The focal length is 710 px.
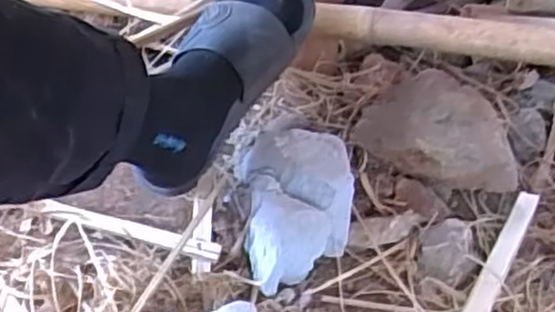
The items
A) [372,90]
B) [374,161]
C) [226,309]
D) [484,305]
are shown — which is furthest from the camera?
[372,90]

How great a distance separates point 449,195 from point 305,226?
23.8 cm

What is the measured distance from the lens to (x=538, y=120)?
40.49 inches

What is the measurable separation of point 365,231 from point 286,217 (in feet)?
0.356

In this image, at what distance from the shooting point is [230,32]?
2.445ft

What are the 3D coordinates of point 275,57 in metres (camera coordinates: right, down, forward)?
(-0.003, -0.107, 0.774)

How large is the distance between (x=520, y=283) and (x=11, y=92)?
56.3 centimetres

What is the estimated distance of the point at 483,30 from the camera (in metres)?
0.802

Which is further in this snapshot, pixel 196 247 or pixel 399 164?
pixel 399 164

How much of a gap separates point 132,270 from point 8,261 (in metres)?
0.123

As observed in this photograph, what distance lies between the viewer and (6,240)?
693mm

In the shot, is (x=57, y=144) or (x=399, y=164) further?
(x=399, y=164)

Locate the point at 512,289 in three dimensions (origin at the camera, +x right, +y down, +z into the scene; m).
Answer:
(0.246, 0.140, 0.748)

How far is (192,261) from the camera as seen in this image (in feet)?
2.387

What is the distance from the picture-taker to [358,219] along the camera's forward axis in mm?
787

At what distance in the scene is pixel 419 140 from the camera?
832mm

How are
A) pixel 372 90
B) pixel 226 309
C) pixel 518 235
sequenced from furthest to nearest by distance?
pixel 372 90 > pixel 518 235 > pixel 226 309

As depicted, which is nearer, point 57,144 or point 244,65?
point 57,144

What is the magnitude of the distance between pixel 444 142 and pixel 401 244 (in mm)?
141

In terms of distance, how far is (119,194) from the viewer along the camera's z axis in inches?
32.04

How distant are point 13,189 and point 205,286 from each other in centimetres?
27.3

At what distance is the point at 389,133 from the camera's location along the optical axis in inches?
34.44

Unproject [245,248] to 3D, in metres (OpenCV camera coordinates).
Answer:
(-0.034, 0.098, 0.752)
